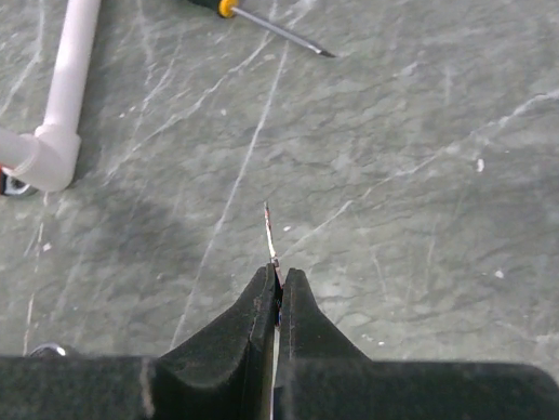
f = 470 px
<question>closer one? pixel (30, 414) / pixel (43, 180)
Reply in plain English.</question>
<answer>Pixel (30, 414) is in front.</answer>
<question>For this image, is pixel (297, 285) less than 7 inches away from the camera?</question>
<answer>yes</answer>
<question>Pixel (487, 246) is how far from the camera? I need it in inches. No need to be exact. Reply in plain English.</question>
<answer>Looks like 11 inches.</answer>
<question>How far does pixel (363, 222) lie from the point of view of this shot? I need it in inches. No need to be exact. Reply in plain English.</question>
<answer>Somewhere near 12 inches.</answer>
